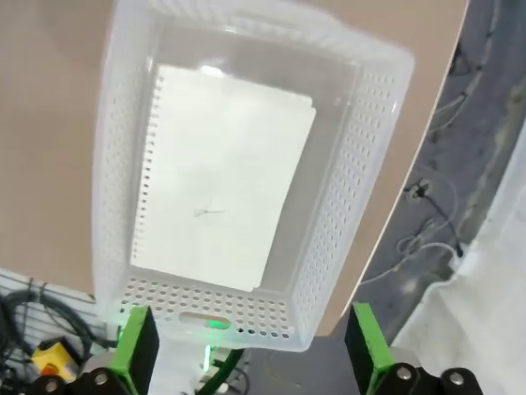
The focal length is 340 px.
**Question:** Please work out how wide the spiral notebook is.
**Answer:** Something like 14.3 centimetres.

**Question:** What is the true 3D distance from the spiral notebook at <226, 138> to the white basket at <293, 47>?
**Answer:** I'd say 10.2 centimetres.

